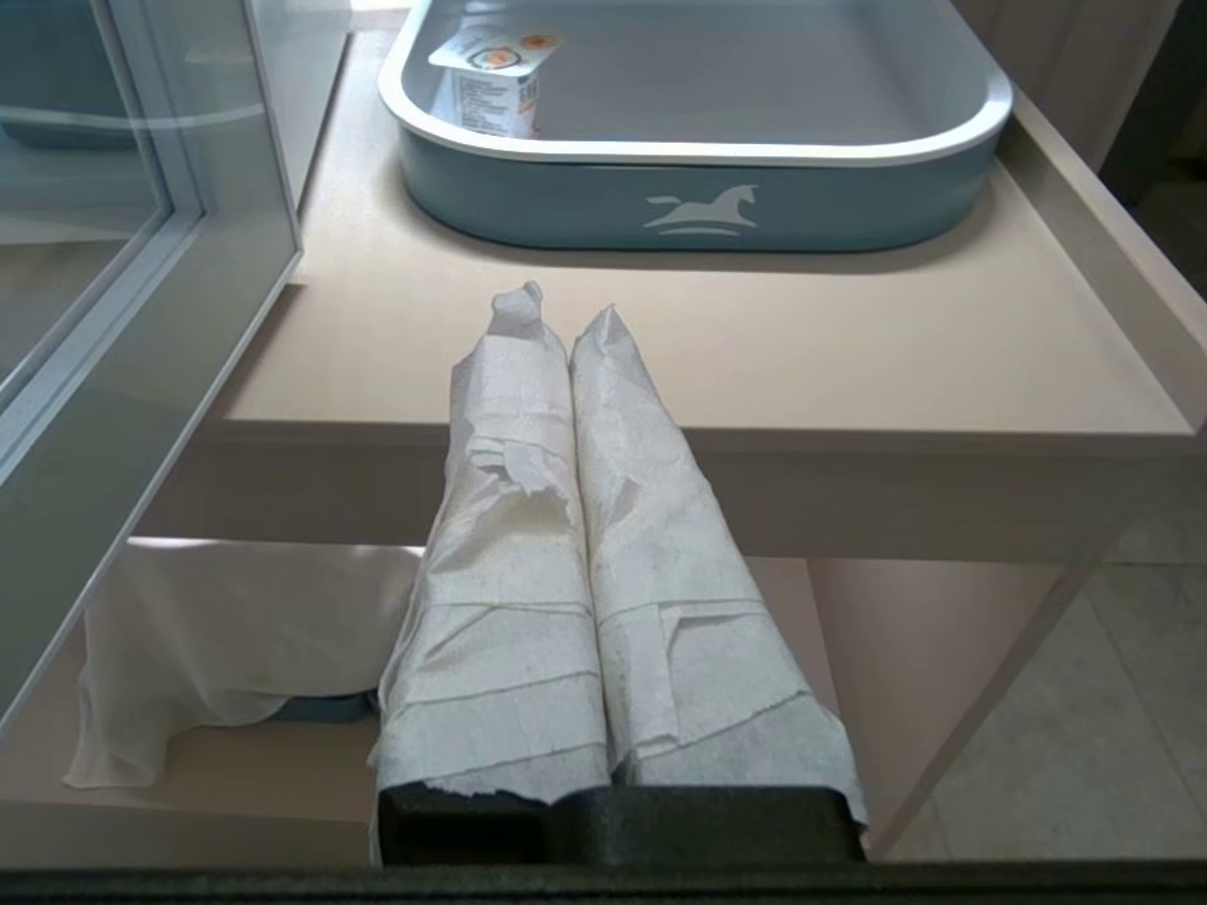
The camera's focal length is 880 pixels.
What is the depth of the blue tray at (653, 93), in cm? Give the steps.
Actual span ≈ 34.0 cm
Edges: (379, 93), (1010, 93)
Apparent span = 1010 - 379 = 631 px
Depth = focal length * actual span / apparent span = 880 * 34.0 / 631 = 47.4 cm
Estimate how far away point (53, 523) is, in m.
0.29
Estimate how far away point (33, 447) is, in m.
0.28
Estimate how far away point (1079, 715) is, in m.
1.21
